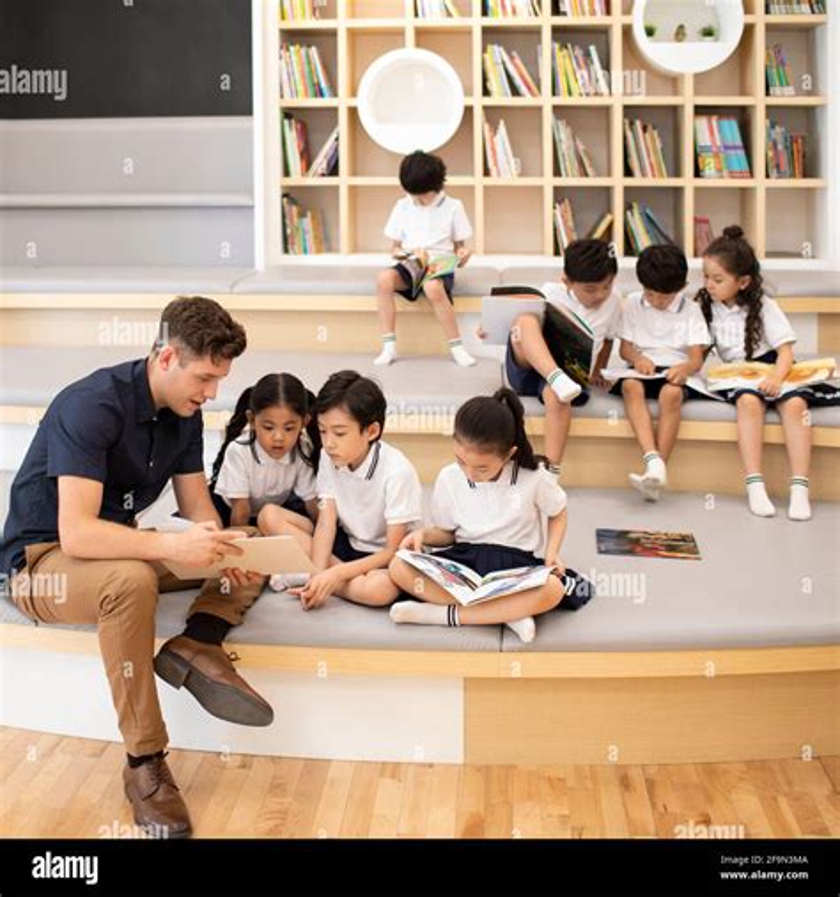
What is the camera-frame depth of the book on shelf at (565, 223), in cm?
500.8
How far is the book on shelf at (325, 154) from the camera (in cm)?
504.3
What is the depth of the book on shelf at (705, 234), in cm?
505.1
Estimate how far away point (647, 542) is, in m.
3.005
